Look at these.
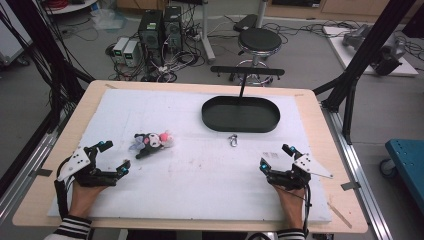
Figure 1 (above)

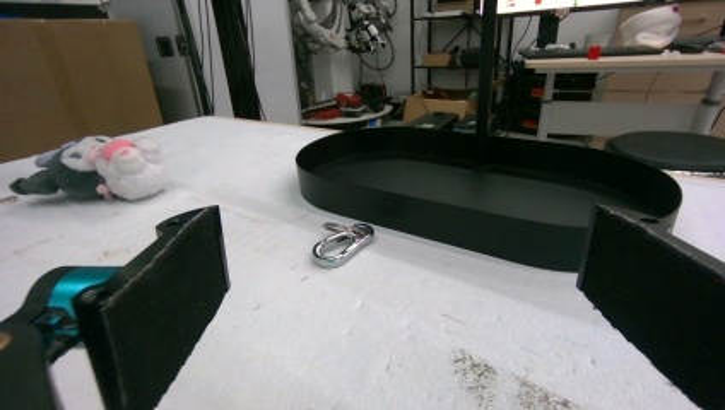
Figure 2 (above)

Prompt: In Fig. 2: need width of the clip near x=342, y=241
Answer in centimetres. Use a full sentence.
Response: Edge to edge, the clip near x=342, y=241 spans 3.5 centimetres.

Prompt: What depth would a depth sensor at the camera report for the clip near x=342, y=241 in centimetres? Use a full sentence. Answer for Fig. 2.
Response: The distance from the camera to the clip near x=342, y=241 comes out to 25.4 centimetres.

